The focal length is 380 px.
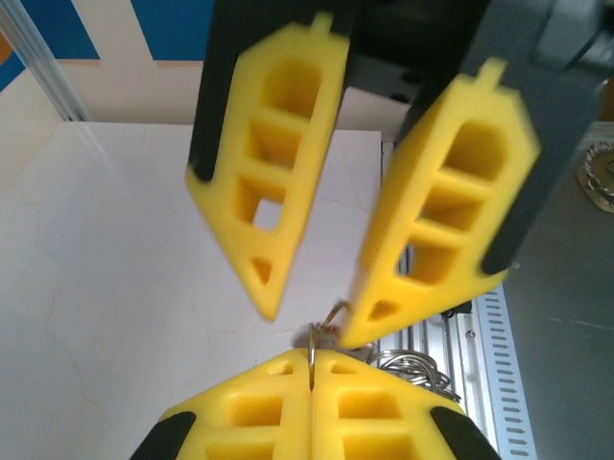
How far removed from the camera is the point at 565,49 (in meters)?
0.07

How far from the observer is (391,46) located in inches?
3.59

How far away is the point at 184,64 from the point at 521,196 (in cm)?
77.9

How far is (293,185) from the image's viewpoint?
7.8 centimetres

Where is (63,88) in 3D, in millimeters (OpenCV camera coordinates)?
(-519, -300, 795)

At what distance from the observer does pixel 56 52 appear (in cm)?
74.4

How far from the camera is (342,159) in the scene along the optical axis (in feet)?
2.33

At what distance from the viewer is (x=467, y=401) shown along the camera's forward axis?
44.7 centimetres

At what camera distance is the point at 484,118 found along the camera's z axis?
70 mm

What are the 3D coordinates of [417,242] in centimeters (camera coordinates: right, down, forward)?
(2.4, 0.3, 8.3)

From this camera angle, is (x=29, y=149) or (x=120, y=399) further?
(x=29, y=149)

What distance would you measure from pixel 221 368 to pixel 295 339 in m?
0.10

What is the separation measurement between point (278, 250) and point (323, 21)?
46 mm

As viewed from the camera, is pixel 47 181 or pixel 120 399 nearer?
pixel 120 399

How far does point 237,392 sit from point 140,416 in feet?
1.55

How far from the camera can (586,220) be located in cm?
59.7

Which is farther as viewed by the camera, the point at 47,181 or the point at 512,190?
the point at 47,181

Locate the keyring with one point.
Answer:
(313,356)
